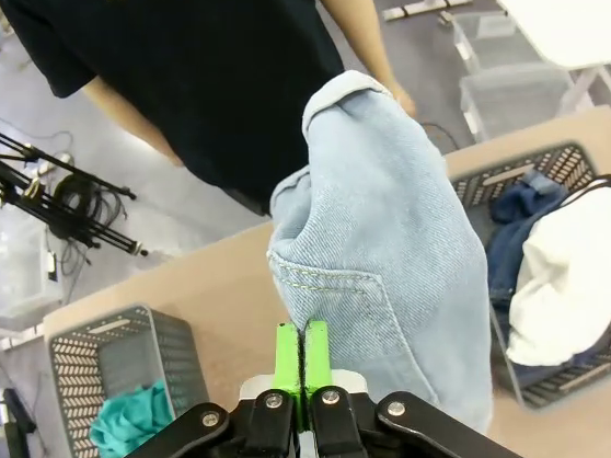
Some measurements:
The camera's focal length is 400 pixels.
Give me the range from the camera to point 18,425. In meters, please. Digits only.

1.496

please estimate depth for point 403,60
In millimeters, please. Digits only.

1712

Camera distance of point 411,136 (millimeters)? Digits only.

144

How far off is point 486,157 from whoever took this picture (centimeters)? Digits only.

59.1

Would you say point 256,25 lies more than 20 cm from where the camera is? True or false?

true

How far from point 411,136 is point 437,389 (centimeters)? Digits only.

11.2

